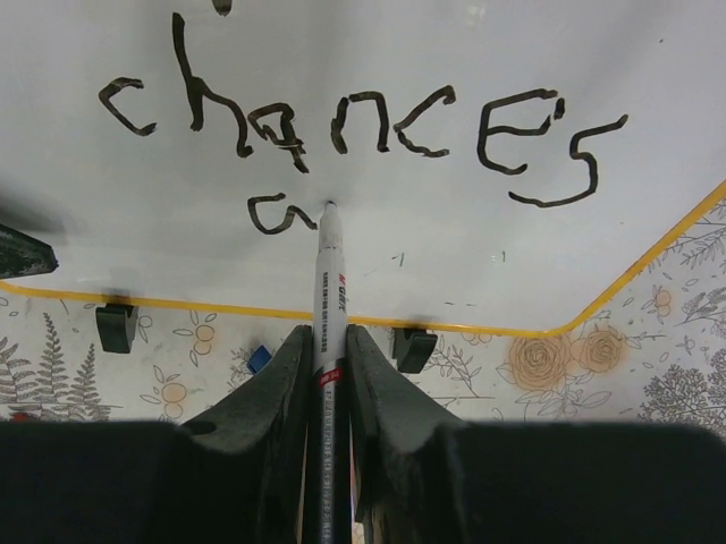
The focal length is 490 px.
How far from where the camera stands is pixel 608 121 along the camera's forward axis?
16.5 centimetres

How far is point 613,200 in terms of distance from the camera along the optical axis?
19.4 cm

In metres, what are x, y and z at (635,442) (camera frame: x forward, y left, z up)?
(0.034, -0.018, -0.012)

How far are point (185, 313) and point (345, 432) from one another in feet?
0.572

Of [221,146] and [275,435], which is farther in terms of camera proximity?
[221,146]

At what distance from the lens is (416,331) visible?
265 millimetres

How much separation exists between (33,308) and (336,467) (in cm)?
21.8

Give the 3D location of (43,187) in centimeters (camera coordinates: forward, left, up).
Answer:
(17.2, 11.8, 3.1)

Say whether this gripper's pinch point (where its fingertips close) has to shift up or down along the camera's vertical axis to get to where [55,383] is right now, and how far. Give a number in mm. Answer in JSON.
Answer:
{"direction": "down", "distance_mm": 39}

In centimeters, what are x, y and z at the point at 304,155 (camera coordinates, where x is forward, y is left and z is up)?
(16.8, 2.0, 4.0)

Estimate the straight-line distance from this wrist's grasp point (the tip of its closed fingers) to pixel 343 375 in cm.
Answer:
2.9

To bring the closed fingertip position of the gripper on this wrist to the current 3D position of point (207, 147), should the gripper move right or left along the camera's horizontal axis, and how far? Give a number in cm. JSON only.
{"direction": "left", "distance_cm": 4.3}

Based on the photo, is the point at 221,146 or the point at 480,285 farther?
the point at 480,285

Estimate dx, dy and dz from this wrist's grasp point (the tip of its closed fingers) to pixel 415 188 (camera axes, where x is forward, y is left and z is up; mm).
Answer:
(36, -29, 51)

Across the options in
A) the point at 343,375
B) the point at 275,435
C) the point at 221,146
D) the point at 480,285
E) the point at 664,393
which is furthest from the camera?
the point at 664,393

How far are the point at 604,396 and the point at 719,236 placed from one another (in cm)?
12.4

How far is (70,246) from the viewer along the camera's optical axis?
0.199m

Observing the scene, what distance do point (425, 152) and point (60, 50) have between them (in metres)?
0.115

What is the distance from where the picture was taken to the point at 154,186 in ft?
0.574

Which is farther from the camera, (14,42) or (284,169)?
(284,169)

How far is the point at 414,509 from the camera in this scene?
0.159 ft

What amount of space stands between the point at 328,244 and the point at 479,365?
0.164 meters

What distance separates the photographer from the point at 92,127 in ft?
0.504

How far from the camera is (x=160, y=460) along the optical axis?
0.031m

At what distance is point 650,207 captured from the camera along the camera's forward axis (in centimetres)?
19.9

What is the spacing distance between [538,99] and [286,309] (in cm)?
15.0

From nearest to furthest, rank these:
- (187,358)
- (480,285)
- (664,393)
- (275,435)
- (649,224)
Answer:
1. (275,435)
2. (649,224)
3. (480,285)
4. (187,358)
5. (664,393)
